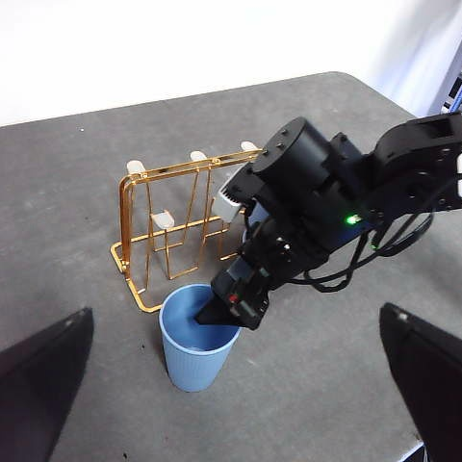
Input: How far is the blue cup at (198,361) displaced sideways from the gripper fingers, in centimetres? Roughly is fine. Return JSON. Positive means right.
Output: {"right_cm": -4}
Input: After a 10 cm push forward along its pointing axis, is the end effector still shy of the blue cup at (198,361)? Return JSON.
Output: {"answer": true}
